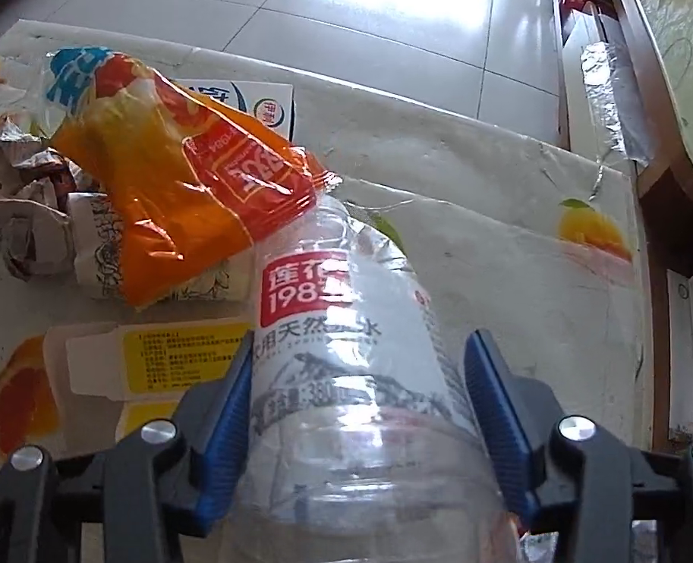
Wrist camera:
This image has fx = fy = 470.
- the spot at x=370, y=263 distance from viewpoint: 4.7 in.
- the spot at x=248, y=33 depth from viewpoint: 38.0 in.
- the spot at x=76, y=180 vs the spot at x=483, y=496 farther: The spot at x=76, y=180.
